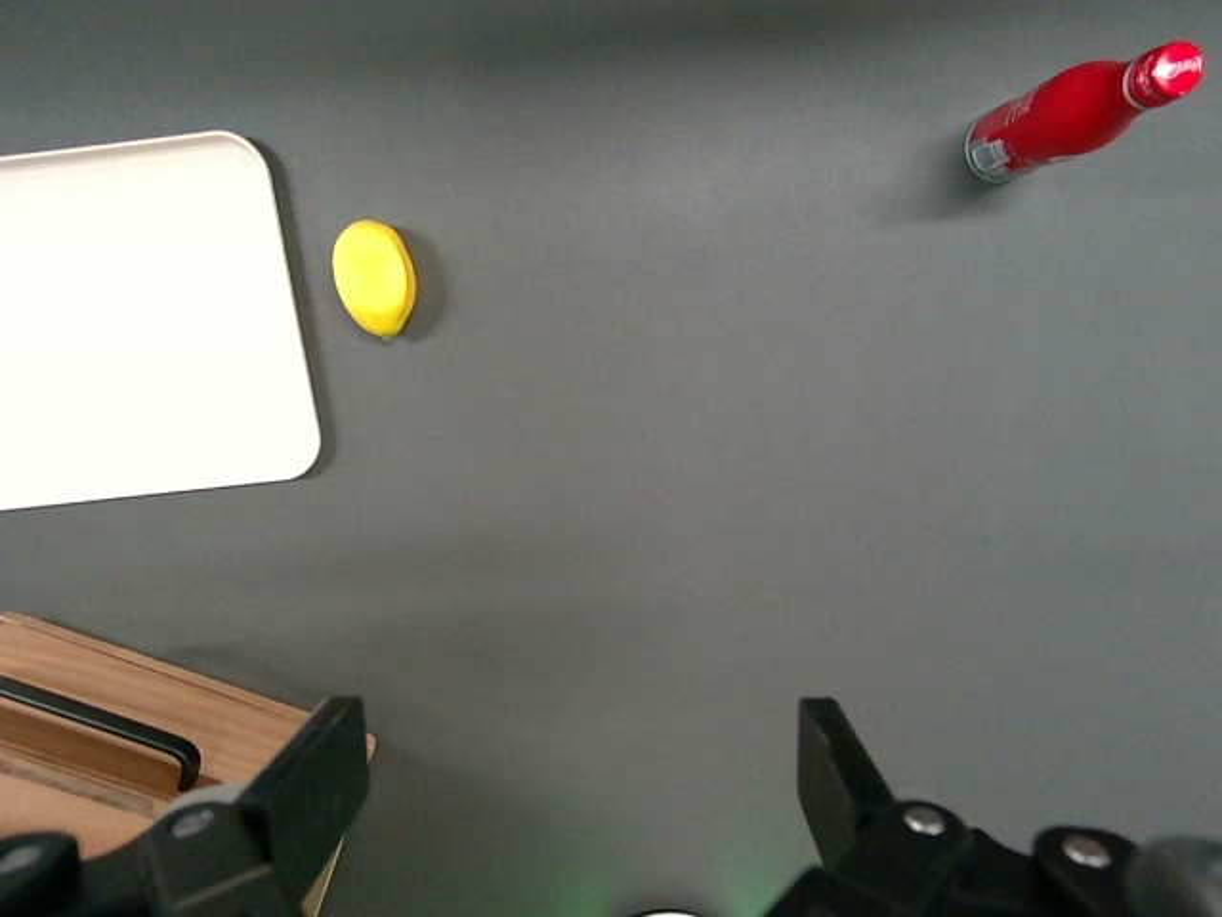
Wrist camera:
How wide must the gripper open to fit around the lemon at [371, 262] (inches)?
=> 2.2
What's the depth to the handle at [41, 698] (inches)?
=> 20.2
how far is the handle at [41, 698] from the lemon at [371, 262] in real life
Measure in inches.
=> 15.2
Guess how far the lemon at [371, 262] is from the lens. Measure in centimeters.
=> 53.5
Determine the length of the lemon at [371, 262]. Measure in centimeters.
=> 8.3
